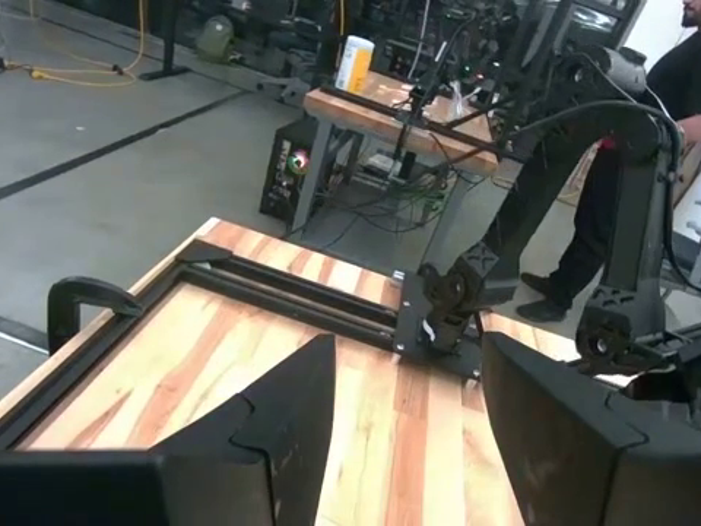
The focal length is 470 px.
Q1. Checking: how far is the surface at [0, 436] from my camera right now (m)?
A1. 0.40 m

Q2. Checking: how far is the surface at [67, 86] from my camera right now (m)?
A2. 3.45 m

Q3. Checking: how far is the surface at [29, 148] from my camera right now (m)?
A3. 2.57 m

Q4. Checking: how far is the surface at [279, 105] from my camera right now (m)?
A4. 4.58 m

